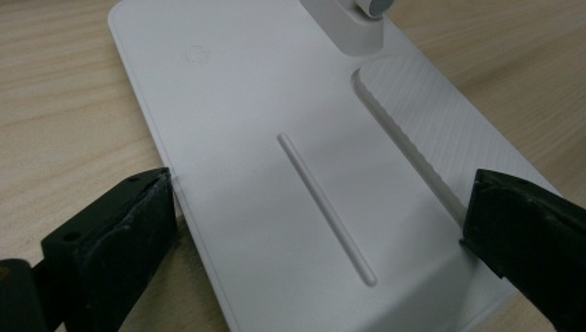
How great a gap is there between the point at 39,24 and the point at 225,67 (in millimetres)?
94

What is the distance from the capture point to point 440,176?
0.107 m

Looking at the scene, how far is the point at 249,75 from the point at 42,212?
0.081 metres

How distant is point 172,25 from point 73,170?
0.070 metres

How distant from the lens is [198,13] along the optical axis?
132 mm

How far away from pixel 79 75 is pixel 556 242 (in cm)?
16.5

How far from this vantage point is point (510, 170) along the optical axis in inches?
4.04

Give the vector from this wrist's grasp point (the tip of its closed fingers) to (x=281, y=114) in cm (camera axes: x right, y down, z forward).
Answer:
(-1.4, -2.7, 0.0)

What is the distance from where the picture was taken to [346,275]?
0.089 metres

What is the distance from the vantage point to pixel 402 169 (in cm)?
11.1

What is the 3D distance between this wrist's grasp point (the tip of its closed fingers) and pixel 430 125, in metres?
0.051

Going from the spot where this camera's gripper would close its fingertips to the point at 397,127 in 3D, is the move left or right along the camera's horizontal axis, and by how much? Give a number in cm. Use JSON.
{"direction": "right", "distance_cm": 3.1}

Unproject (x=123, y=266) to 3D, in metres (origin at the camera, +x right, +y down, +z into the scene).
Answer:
(-0.035, 0.021, 0.061)

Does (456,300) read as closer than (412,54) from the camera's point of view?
Yes

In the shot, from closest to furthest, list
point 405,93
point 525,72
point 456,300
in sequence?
point 456,300 → point 405,93 → point 525,72

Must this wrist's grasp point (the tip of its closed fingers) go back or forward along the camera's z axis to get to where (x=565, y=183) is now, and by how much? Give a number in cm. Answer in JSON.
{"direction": "forward", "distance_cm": 2.7}

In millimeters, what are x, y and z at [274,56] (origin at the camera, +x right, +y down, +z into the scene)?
(-7, -43, 117)

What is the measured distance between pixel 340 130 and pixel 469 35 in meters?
0.139

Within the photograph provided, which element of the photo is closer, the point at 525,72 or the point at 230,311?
the point at 230,311

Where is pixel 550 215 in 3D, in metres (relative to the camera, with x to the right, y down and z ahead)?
(0.055, 0.010, 0.064)

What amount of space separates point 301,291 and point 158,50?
0.104 m

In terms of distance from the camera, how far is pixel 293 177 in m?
0.102

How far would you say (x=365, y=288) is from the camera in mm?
80

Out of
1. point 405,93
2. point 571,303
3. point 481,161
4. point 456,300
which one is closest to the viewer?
point 571,303

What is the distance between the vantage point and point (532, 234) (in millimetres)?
68

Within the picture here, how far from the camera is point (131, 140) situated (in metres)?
0.112
